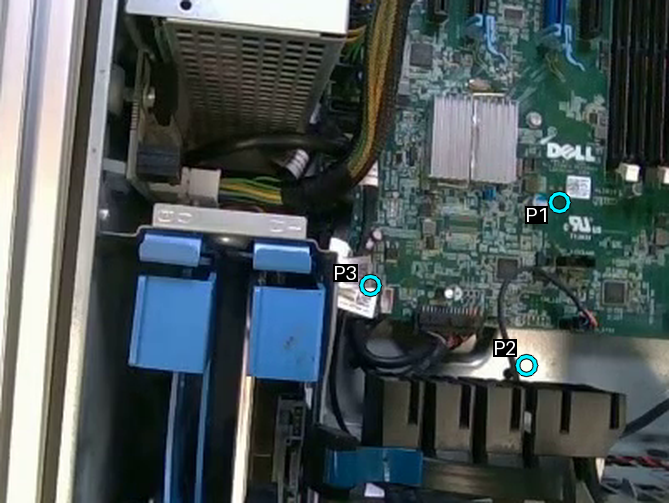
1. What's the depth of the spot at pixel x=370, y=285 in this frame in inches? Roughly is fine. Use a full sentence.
The range from the camera to the spot at pixel x=370, y=285 is 10 in.
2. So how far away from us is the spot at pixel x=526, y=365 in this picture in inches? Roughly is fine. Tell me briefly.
The depth of the spot at pixel x=526, y=365 is 14 in.
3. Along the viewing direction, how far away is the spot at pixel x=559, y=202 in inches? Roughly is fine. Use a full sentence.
Seen from the camera, the spot at pixel x=559, y=202 lies at a depth of 14 in.
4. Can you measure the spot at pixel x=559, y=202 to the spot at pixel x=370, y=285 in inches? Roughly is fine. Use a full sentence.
The estimated distance from the spot at pixel x=370, y=285 to the spot at pixel x=559, y=202 is 5 in.
